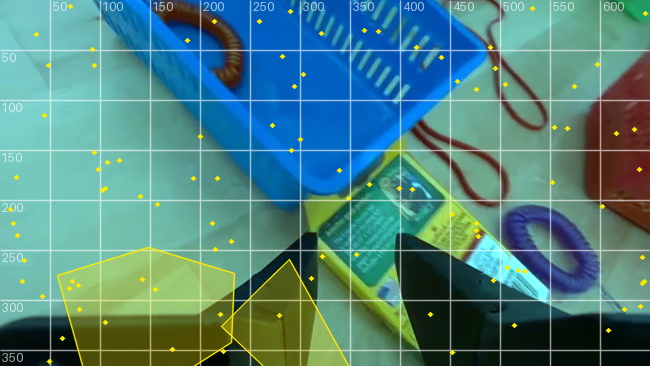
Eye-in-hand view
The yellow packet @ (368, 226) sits 3.3 centimetres from the gripper's fingertips.
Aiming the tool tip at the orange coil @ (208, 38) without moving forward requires 7.3 centimetres left and 7.0 centimetres up.
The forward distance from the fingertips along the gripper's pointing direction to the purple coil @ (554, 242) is 6.5 centimetres.
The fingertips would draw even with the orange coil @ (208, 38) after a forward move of 9.0 centimetres.
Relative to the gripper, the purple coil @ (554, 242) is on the right.
